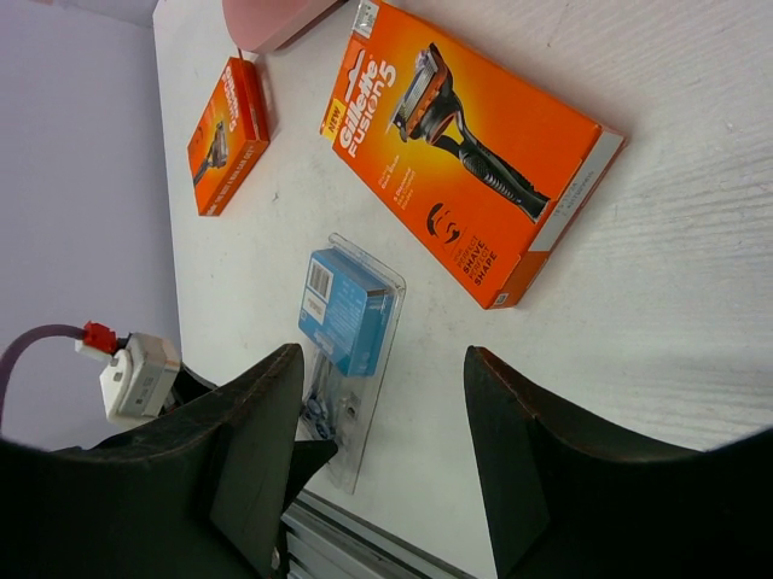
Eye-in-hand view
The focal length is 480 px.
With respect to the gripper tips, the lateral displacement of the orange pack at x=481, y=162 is 51 millimeters right.
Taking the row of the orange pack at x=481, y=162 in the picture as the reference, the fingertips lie below it.
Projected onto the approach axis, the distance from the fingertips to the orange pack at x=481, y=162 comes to 116 millimeters.
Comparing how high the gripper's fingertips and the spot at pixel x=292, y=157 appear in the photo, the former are lower.
